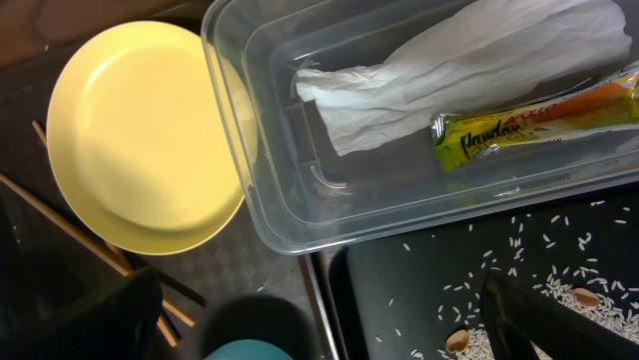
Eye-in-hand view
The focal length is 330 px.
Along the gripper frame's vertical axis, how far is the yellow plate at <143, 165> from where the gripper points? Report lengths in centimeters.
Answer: 3.5 centimeters down
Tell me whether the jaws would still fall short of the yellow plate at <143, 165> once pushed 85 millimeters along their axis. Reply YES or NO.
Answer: YES
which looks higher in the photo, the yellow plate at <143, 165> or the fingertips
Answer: the yellow plate at <143, 165>
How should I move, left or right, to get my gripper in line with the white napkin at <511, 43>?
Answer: right
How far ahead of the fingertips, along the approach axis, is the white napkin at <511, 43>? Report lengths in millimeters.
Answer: 155 millimeters
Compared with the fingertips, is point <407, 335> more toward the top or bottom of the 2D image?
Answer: bottom
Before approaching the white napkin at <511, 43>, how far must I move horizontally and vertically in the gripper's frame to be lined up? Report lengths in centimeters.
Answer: 12.6 centimeters to the right / 6.4 centimeters up
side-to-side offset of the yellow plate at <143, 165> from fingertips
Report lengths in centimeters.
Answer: 15.2 centimeters to the left
